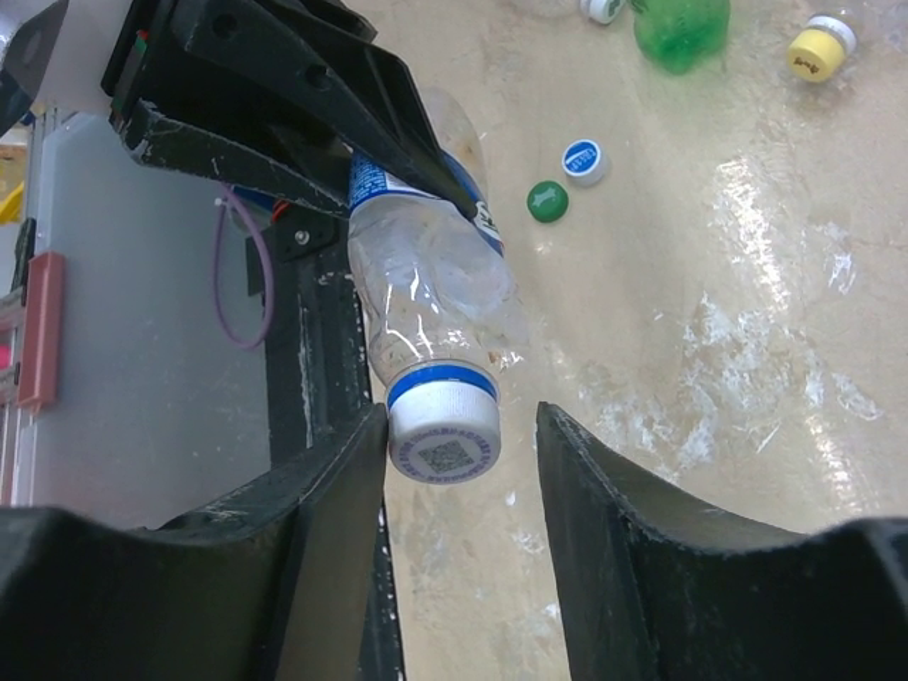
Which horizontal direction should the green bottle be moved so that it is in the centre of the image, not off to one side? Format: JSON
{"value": "left"}

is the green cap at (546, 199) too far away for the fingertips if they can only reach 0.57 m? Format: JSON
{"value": false}

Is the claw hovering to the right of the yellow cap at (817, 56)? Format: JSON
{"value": false}

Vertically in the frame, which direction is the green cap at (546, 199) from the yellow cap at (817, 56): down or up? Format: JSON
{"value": "down"}

